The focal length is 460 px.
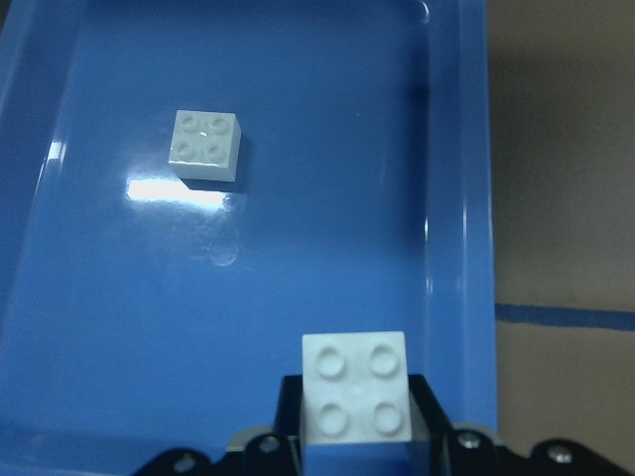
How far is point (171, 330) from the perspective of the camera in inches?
9.39

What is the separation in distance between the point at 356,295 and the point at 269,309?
0.152 ft

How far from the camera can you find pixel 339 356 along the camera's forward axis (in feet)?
0.460

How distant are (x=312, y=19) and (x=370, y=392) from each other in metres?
0.238

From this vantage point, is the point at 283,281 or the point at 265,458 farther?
the point at 283,281

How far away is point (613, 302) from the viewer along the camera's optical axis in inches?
9.44

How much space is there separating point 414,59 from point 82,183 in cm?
20.7

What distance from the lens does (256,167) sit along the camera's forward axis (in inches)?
10.34

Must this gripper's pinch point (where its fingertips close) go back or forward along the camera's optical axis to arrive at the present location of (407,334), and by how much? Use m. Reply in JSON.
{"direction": "forward", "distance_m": 0.075}

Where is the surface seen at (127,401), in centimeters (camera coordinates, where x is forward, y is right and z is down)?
(23.0, -9.6, 8.1)

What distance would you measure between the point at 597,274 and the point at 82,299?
0.895ft

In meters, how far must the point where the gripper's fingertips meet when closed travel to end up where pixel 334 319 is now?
0.080

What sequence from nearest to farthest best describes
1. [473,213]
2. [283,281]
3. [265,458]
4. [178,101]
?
1. [265,458]
2. [473,213]
3. [283,281]
4. [178,101]

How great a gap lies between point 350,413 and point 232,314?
0.118 meters

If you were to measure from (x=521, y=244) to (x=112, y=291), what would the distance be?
0.220 metres

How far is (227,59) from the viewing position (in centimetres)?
28.2

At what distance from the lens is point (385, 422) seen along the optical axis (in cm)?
13.4

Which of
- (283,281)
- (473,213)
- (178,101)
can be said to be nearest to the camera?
(473,213)

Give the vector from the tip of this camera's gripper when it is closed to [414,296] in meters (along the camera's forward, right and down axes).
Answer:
(0.080, 0.038, -0.027)

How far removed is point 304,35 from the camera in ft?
0.936

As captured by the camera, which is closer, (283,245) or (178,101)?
(283,245)

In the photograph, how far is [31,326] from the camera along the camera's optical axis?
24.0cm

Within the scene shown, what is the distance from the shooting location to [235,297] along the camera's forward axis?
0.242 metres

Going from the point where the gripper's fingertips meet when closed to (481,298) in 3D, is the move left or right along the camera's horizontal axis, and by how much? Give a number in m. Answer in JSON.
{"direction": "right", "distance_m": 0.062}

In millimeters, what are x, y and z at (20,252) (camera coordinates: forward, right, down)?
(250, -163, 8)

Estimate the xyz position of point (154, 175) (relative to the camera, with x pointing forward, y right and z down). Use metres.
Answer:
(0.262, -0.094, -0.036)

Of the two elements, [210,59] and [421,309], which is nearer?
[421,309]
